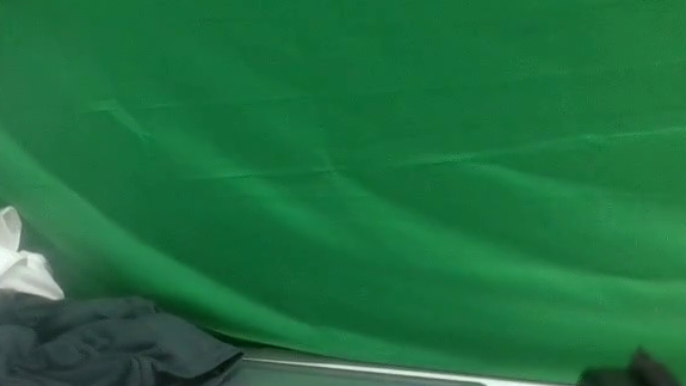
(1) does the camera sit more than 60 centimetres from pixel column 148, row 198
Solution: Yes.
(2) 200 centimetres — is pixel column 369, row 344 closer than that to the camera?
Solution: Yes.
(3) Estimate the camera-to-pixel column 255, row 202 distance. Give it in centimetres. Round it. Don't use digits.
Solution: Eighty-six centimetres.
